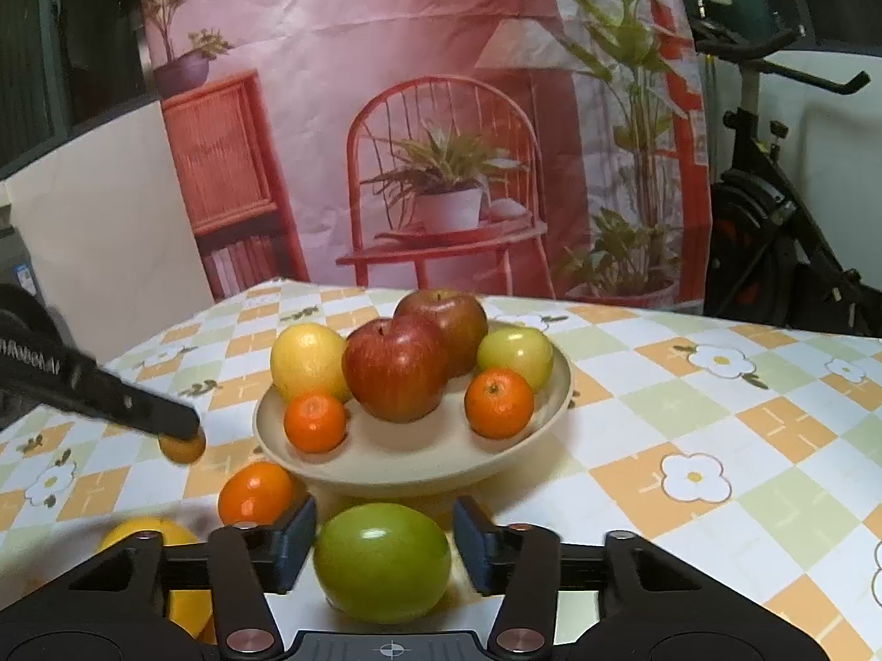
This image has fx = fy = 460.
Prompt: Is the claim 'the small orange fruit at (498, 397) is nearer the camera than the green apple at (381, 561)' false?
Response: yes

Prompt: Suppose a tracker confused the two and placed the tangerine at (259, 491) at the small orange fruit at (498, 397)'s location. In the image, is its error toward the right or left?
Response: right

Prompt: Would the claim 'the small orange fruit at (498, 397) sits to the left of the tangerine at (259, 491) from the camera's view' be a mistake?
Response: yes

